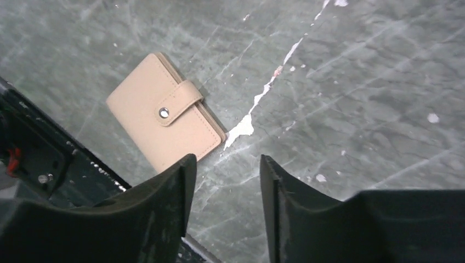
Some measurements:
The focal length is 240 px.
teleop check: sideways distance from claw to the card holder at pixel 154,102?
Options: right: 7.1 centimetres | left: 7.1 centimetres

left: 7.1 centimetres

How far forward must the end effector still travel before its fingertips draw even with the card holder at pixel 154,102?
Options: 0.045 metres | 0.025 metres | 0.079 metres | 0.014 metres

0.079 metres

